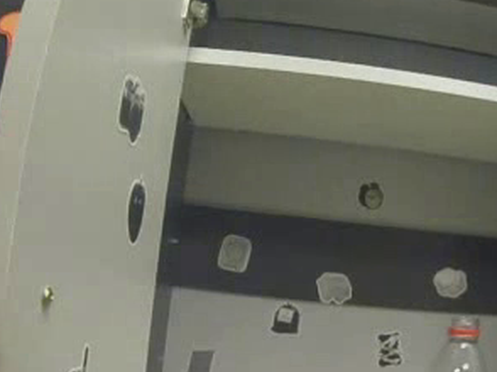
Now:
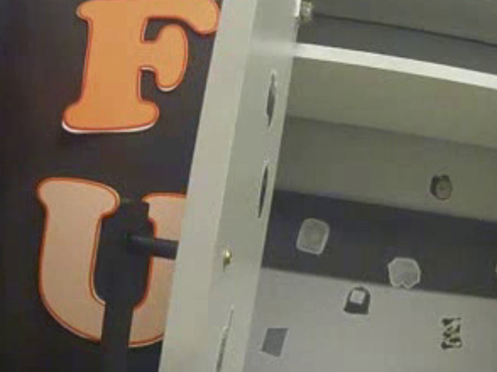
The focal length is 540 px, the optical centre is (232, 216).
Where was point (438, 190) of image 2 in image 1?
[367, 199]
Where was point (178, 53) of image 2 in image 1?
hidden
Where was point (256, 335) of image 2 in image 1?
[170, 357]
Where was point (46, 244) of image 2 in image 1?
out of view
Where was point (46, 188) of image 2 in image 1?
out of view
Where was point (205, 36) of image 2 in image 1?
hidden
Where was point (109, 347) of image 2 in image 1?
out of view
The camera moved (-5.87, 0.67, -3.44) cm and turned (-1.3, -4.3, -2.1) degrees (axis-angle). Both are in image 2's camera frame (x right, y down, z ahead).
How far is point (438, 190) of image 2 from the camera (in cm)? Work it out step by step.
In image 1: (367, 199)
Lens distortion: too large to triangulate
Depth by eye: about 72.3 cm
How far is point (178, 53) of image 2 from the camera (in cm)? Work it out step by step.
In image 1: hidden, so can't triangulate
Depth by eye: about 89.2 cm
